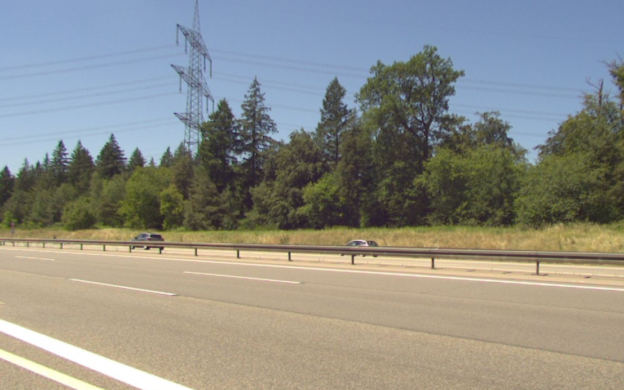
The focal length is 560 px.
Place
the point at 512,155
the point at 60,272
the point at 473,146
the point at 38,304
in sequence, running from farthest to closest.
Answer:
the point at 473,146 → the point at 512,155 → the point at 60,272 → the point at 38,304

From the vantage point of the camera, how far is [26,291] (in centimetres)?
1400

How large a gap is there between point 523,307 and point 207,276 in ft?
34.9

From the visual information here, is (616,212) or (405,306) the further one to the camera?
(616,212)

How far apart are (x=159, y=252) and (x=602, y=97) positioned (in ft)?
224

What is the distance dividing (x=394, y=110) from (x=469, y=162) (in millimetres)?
12136

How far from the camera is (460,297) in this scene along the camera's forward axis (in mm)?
11492

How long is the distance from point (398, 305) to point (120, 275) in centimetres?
1129

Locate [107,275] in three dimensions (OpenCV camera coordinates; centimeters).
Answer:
(-675, 260, 1896)

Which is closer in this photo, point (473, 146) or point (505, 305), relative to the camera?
point (505, 305)

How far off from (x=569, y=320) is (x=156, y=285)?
10436 mm

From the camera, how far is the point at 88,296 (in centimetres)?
1274

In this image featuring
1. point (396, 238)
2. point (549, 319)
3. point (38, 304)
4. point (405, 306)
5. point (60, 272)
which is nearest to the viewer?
point (549, 319)

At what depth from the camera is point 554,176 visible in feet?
188

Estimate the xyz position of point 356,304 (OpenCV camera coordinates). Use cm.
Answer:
(88, 206, 1073)

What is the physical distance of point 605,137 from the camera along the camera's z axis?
5819 centimetres

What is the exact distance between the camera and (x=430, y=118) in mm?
77402

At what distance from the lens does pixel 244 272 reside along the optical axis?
63.2 feet

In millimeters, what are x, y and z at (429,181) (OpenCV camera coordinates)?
(15473, -1746, 72882)

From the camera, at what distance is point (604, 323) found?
8.06 meters

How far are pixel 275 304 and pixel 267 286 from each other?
3.50 m

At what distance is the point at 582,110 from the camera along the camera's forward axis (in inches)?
2977

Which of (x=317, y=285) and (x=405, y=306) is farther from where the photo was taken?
(x=317, y=285)
